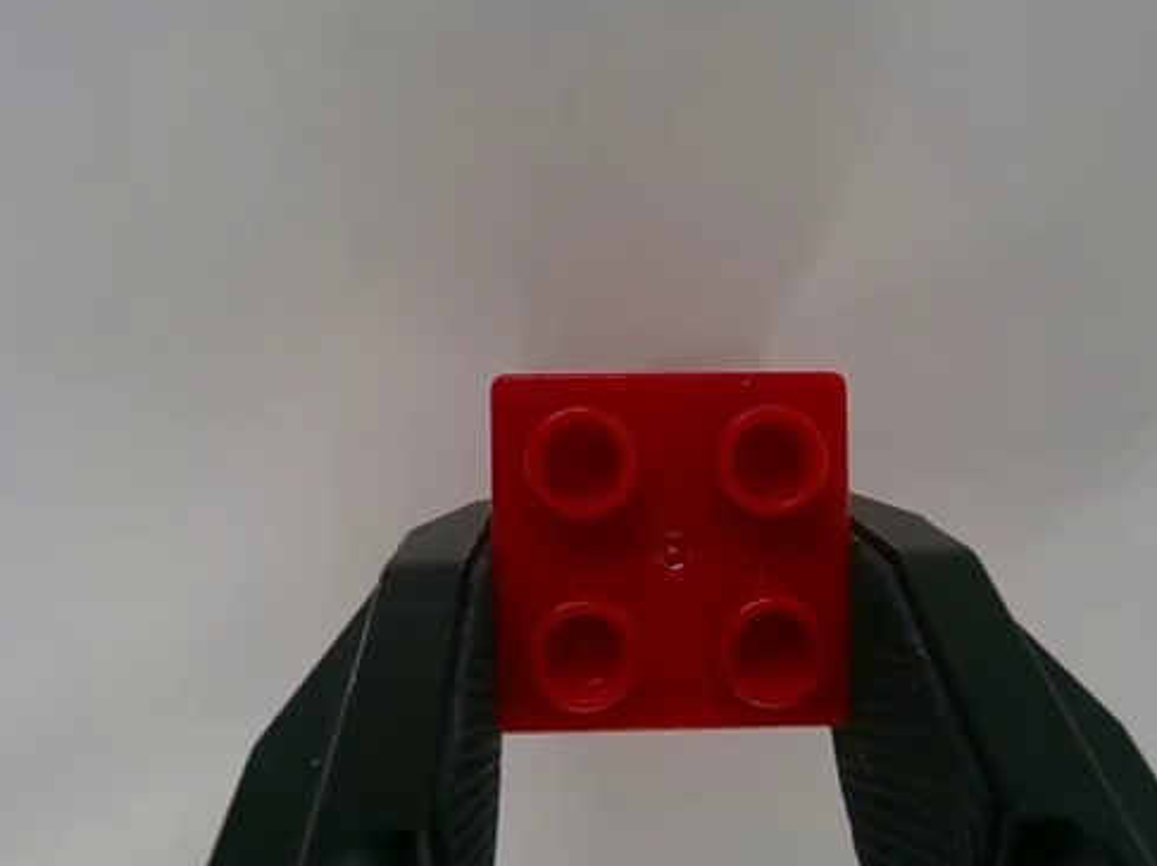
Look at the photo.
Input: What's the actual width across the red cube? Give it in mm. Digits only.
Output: 31
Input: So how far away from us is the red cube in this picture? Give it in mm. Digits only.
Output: 81
